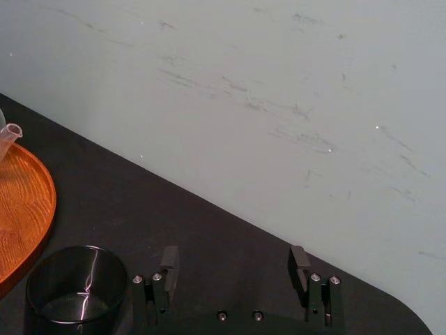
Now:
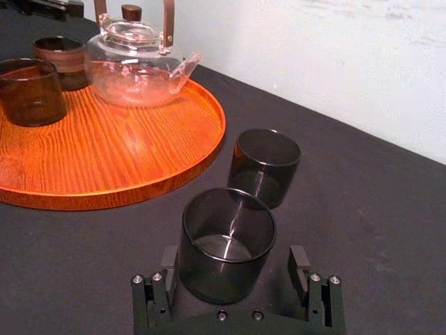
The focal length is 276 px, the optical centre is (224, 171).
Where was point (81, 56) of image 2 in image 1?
out of view
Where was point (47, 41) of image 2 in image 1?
out of view
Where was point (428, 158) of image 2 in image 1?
[289, 242]
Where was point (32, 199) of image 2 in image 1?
out of view
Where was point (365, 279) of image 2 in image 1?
out of view
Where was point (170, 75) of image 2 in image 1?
out of view
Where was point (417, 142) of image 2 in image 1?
[279, 224]
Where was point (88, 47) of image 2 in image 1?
out of view
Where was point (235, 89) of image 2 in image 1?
[92, 158]
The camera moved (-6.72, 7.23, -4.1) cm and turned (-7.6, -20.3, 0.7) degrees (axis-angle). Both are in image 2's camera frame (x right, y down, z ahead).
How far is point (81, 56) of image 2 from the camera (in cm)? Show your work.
Match in image 1: out of view, so can't triangulate
Estimated depth ≈ 38.8 cm
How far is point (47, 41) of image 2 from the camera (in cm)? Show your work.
Match in image 1: out of view, so can't triangulate
Estimated depth ≈ 40.3 cm
